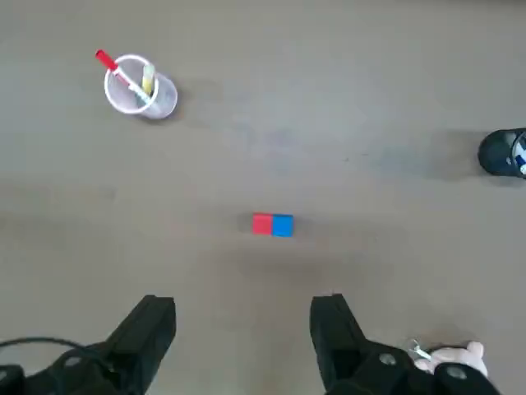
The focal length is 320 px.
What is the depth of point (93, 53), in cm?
60.4
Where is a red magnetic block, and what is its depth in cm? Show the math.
Pixel: (261, 220)
Opposite edges: (262, 213), (262, 234)
Size in the image = 234 - 213 = 21 px
Real size ≈ 3.8 cm
Depth = focal length × real size / size in the image = 320 × 3.8 / 21 = 57.9 cm
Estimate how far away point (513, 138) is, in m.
0.51
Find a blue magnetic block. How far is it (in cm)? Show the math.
Pixel: (282, 222)
Opposite edges: (282, 215), (282, 236)
Size in the image = 236 - 215 = 21 px
Real size ≈ 3.9 cm
Depth = focal length × real size / size in the image = 320 × 3.9 / 21 = 59.4 cm
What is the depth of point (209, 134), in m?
0.60
